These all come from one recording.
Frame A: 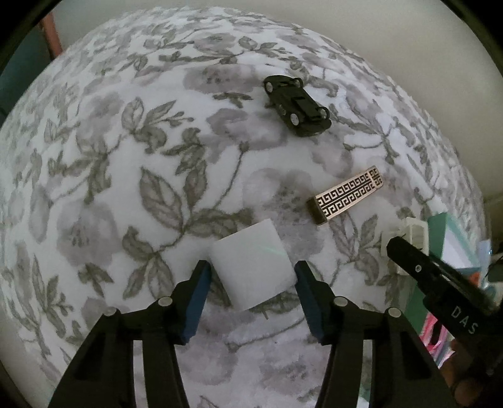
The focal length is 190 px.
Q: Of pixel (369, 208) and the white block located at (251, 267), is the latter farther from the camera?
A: No
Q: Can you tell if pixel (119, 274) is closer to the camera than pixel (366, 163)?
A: Yes
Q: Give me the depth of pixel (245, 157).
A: 5.7in
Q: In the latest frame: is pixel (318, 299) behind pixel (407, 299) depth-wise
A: No
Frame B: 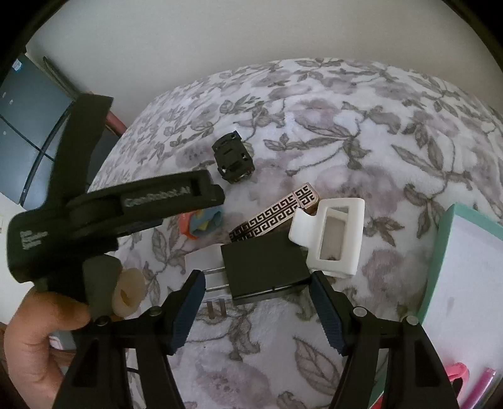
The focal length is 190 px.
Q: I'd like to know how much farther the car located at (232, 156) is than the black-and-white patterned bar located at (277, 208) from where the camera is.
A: 1.2in
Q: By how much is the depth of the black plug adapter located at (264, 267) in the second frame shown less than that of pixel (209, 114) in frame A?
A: 1.2in
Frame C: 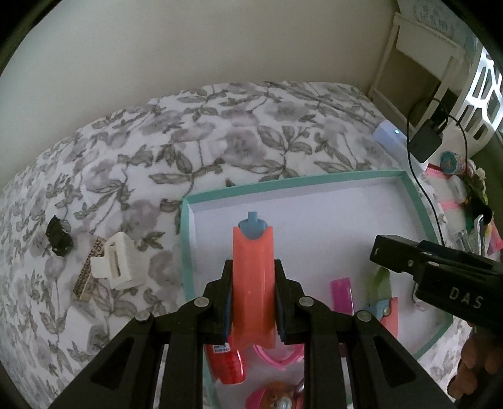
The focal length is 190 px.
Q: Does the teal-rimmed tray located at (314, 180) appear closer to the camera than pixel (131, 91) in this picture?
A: Yes
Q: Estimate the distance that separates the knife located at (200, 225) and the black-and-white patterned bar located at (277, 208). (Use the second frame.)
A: 2.9in
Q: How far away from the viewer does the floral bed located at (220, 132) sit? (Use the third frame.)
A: 10.0in
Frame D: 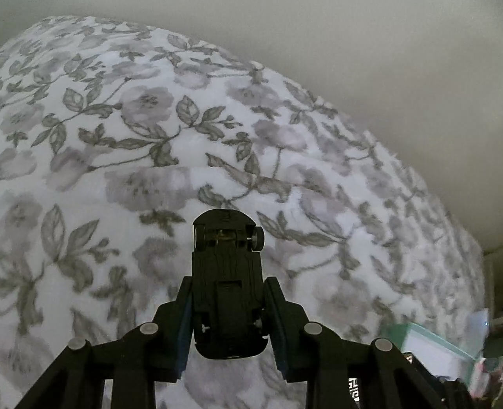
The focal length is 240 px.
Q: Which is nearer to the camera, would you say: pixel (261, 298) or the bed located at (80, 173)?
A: Pixel (261, 298)
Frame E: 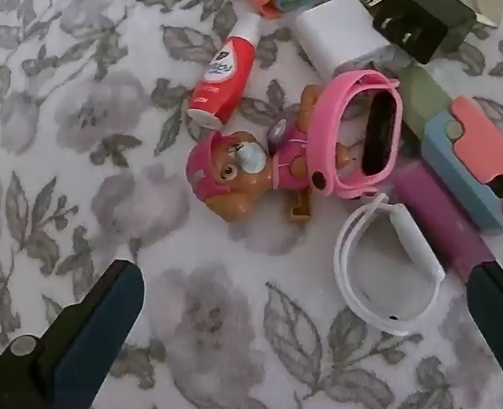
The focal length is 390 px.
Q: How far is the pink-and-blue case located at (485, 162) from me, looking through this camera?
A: 6.3in
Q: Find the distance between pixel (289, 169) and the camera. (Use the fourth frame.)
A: 10.1in
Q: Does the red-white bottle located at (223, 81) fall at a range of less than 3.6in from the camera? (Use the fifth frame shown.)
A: No
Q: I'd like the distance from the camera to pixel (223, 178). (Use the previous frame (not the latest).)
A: 8.4in
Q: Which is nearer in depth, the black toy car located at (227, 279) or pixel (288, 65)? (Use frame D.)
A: The black toy car located at (227, 279)
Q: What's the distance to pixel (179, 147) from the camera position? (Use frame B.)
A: 11.4in
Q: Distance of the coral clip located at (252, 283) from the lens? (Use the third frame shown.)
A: 3.6in
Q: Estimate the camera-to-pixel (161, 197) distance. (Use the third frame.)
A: 8.2in
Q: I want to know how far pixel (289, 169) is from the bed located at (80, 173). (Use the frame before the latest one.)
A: 8.1in
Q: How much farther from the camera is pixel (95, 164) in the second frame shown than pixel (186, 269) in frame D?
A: 33.0in
